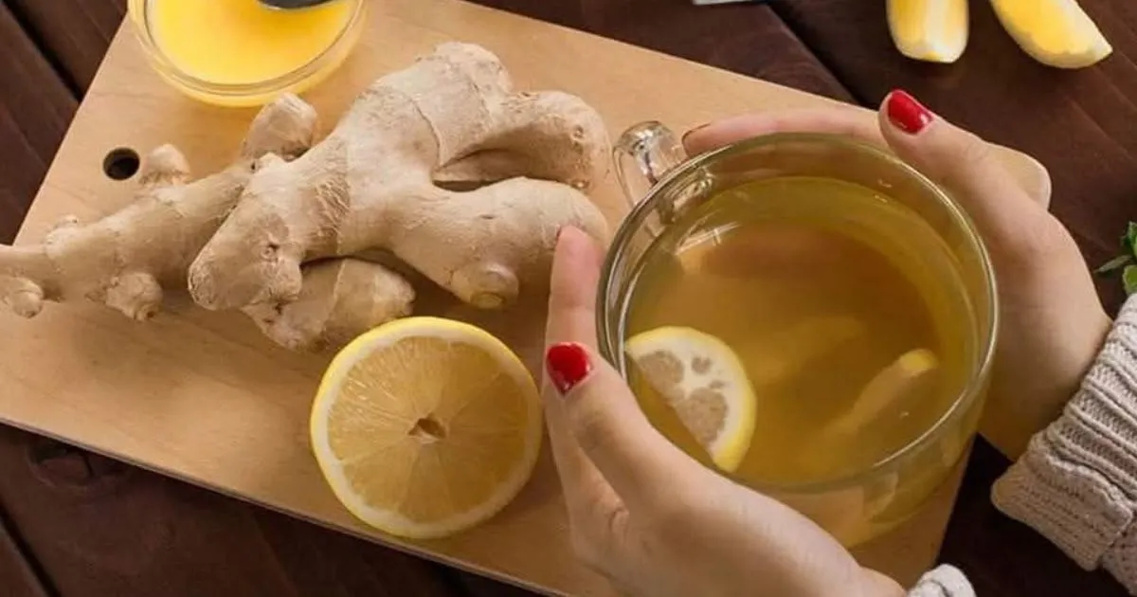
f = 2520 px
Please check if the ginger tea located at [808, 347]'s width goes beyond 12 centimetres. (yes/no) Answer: no
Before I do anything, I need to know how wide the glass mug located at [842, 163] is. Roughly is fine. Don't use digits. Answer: eleven centimetres
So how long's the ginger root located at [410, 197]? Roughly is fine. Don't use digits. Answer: eleven centimetres
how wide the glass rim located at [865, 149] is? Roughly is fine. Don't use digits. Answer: nine centimetres
